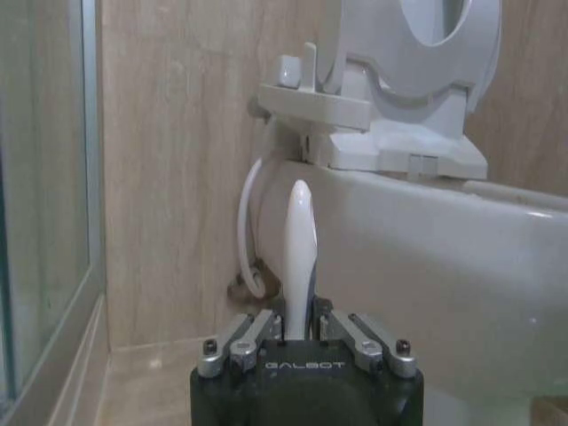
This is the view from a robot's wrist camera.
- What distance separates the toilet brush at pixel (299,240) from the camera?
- About 180 mm.
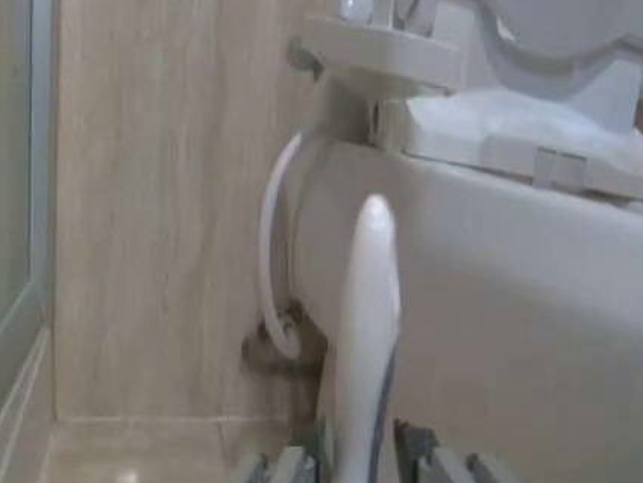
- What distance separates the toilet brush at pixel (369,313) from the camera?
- About 183 mm.
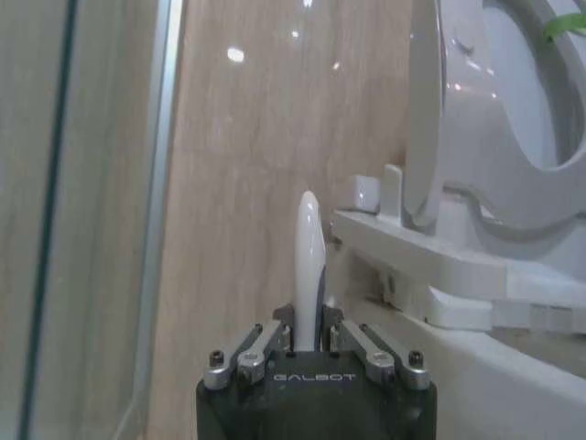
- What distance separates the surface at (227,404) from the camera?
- About 111 mm.
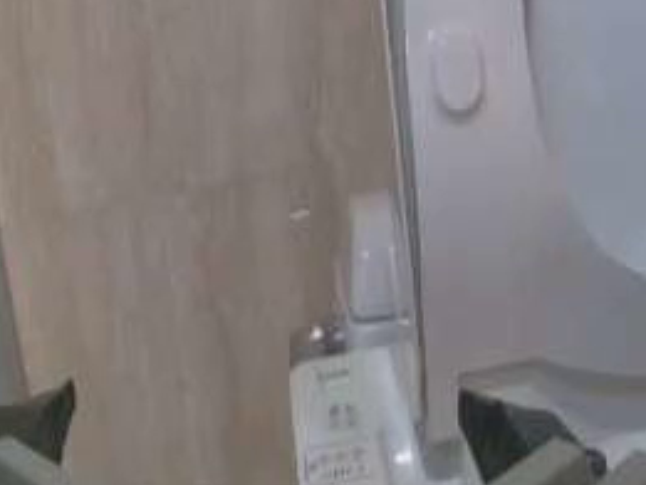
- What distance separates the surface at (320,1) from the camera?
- About 855 mm.
